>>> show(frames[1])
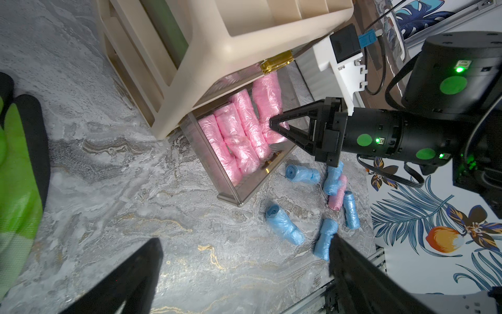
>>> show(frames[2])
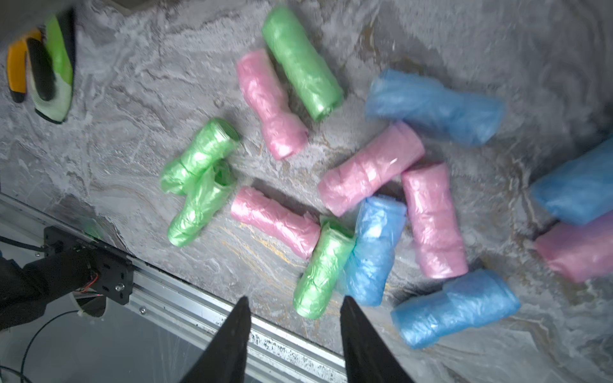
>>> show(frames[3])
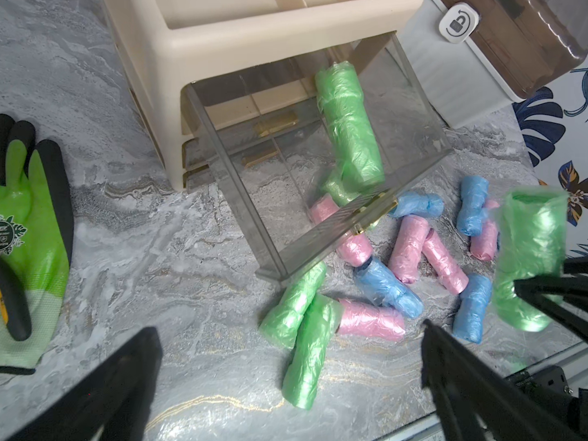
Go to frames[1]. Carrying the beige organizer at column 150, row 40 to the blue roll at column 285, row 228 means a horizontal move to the right in the frame.
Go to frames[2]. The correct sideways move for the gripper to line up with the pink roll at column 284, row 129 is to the left.
